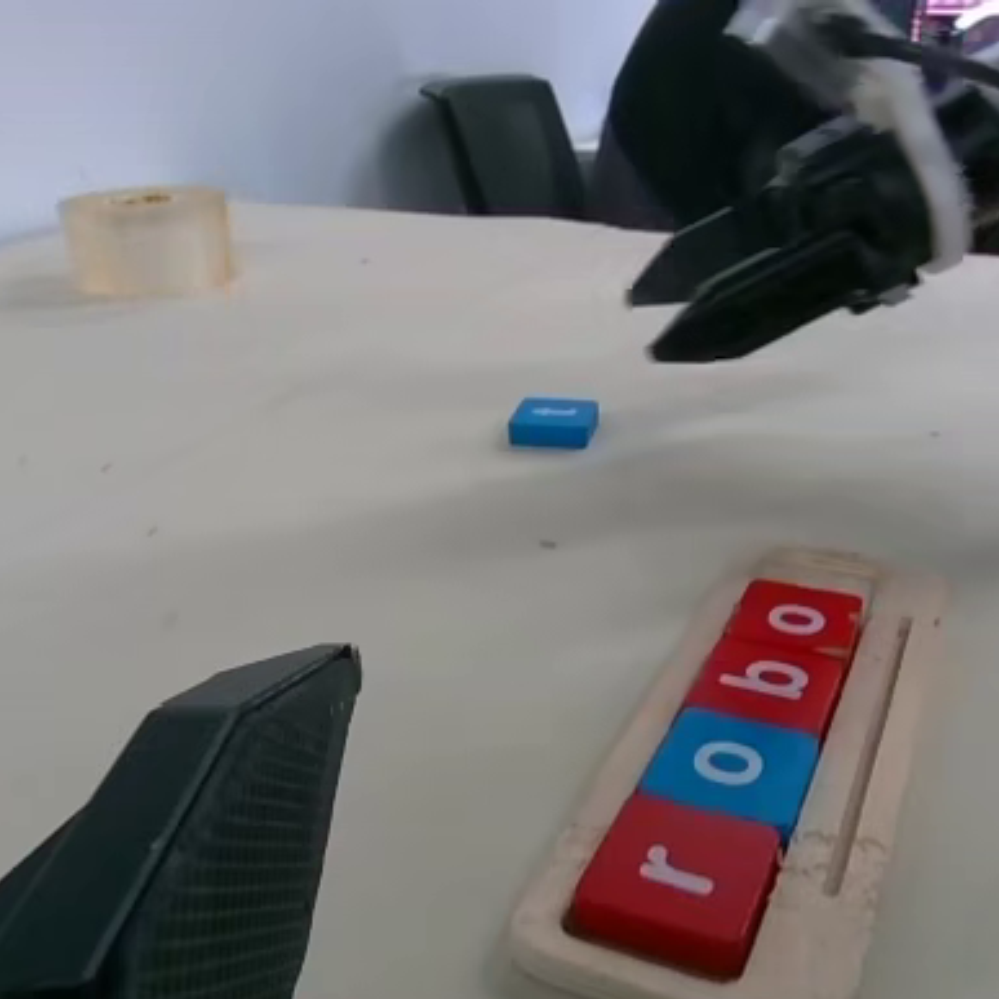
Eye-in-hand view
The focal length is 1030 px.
Edge to edge, the blue block at x=721, y=762 spans 0.029 meters.
